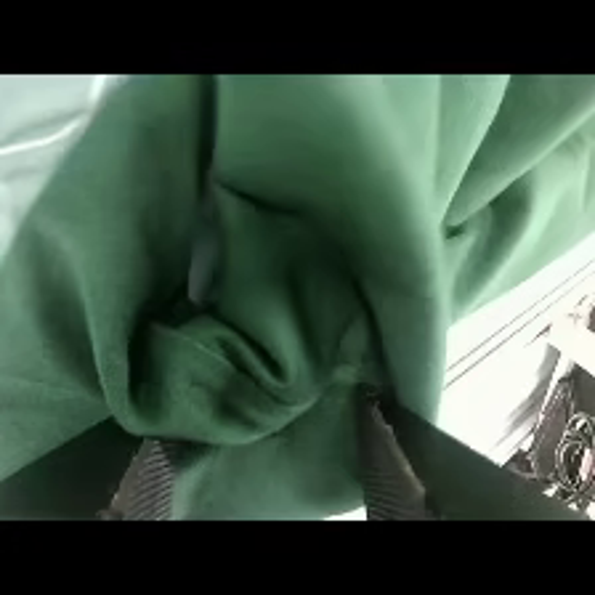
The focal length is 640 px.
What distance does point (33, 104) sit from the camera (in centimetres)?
14.3

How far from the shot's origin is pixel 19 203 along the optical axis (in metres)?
0.150

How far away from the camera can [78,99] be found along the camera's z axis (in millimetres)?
150
